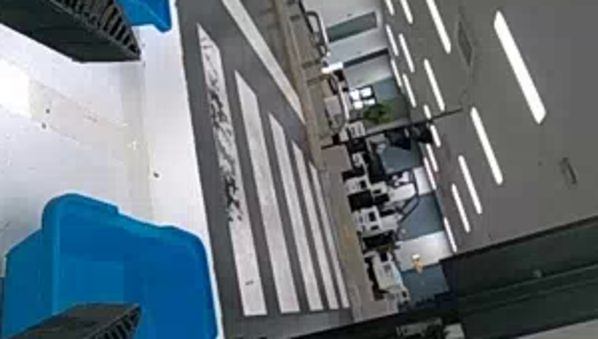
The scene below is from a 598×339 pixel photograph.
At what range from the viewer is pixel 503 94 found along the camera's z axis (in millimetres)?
5050

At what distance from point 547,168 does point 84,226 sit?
16.181 ft

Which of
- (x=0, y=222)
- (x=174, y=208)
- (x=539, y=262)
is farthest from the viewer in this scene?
(x=539, y=262)

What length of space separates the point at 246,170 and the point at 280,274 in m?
0.905

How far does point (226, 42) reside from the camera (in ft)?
13.235

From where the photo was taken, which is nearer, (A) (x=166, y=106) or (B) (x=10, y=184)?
(B) (x=10, y=184)

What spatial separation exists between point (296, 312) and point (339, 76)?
5116 millimetres

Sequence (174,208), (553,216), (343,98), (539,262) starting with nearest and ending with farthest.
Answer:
(174,208), (539,262), (553,216), (343,98)

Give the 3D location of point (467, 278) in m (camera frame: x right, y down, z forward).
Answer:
(0.629, 0.407, 1.608)

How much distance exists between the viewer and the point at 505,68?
478.0 centimetres

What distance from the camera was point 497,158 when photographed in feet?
19.497

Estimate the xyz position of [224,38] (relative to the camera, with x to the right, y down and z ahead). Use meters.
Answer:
(-0.694, -1.208, 4.030)

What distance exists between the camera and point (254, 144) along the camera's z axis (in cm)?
393.1

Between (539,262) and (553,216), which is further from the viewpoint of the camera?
(553,216)

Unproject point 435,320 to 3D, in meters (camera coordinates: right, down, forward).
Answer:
(0.492, 0.545, 1.549)

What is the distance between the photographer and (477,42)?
534.0 centimetres

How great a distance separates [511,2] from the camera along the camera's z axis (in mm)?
4164

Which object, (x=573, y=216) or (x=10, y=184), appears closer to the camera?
(x=10, y=184)

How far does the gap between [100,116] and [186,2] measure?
10.097 feet

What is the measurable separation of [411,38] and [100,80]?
7175 millimetres

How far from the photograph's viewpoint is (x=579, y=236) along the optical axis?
61.86 inches

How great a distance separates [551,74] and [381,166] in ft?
14.515

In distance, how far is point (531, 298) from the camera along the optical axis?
1.498 meters
